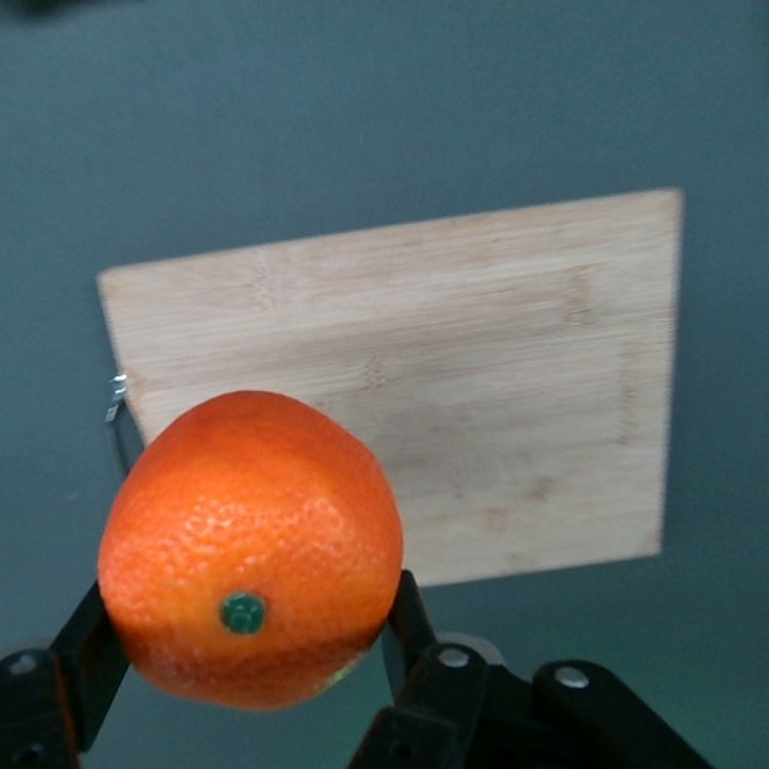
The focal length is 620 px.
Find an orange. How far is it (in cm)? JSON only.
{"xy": [250, 553], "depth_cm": 11.9}
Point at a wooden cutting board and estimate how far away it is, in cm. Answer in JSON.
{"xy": [492, 348], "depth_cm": 37.0}
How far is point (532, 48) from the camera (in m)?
0.331
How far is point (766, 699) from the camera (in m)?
0.477
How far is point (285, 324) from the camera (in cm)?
36.4
